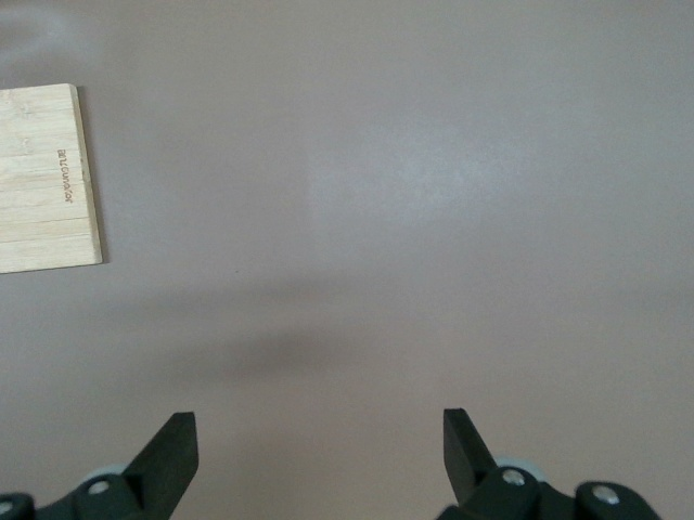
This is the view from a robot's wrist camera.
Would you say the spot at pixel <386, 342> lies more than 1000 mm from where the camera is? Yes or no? no
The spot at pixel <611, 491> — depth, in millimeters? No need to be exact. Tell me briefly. Close to 94 mm.
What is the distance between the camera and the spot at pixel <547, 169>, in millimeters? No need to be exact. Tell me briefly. Close to 555 mm.
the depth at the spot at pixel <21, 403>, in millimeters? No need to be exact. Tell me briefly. Estimated at 598 mm.
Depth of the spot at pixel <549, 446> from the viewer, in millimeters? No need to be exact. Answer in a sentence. The spot at pixel <549, 446> sits about 590 mm away.
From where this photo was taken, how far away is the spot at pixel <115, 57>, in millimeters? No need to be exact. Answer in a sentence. It's roughly 553 mm from the lens.
